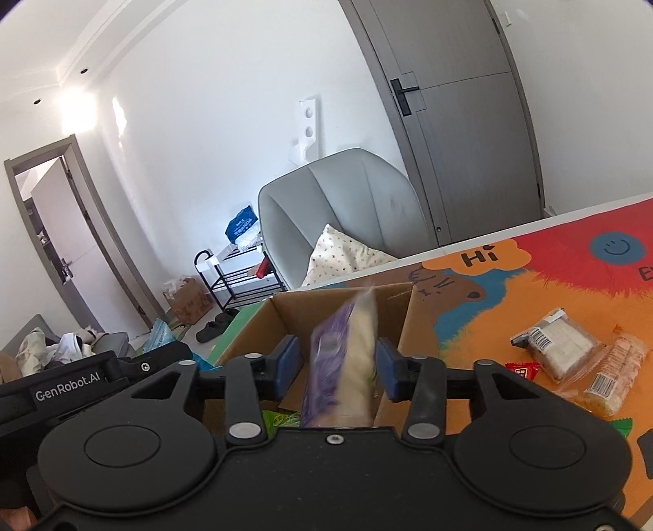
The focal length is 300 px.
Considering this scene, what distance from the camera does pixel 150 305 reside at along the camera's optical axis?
243.3cm

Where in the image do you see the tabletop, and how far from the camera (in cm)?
(509, 310), 29.9 cm

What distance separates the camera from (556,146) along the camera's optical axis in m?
1.22

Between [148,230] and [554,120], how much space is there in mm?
3033

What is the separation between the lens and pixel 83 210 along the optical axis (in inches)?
78.26

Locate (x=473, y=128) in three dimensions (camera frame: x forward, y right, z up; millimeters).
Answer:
(1525, 816, 833)

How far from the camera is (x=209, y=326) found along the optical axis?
2.04 m

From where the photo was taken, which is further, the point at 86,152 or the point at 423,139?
the point at 86,152

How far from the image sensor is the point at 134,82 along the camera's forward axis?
1.63 meters

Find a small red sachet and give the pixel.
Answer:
[522,372]

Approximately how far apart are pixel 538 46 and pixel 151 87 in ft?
8.09

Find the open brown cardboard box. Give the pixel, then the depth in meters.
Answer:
(299, 310), 0.301 meters

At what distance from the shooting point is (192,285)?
2.37 m

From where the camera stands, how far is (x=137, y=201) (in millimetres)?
2172

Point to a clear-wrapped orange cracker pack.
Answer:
(612,375)

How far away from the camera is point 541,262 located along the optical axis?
33.9 cm

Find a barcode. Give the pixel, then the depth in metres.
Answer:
(540,339), 0.215 metres

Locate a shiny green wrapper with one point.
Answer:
(282, 418)

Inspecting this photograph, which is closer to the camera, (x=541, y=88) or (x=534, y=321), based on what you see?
(x=534, y=321)

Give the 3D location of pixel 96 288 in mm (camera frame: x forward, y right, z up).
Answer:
(2351, -2388, -186)

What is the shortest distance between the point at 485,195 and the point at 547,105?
72.5 cm

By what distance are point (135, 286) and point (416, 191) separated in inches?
96.71

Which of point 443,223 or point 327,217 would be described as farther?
point 443,223
